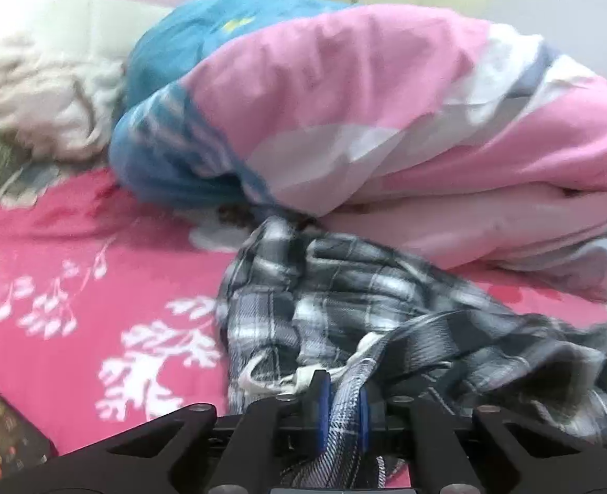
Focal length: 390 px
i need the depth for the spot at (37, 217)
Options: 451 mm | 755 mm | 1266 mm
451 mm

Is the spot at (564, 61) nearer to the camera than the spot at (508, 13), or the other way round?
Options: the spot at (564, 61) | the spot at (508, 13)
the spot at (564, 61)

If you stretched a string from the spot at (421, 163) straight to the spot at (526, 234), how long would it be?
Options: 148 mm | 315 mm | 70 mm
148 mm

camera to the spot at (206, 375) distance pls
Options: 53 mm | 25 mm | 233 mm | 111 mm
233 mm

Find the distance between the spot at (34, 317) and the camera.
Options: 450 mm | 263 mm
263 mm

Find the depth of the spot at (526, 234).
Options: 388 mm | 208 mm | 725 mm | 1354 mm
388 mm

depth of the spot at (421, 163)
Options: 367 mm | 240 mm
367 mm

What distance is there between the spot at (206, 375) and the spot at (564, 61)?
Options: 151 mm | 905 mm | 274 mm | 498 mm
498 mm

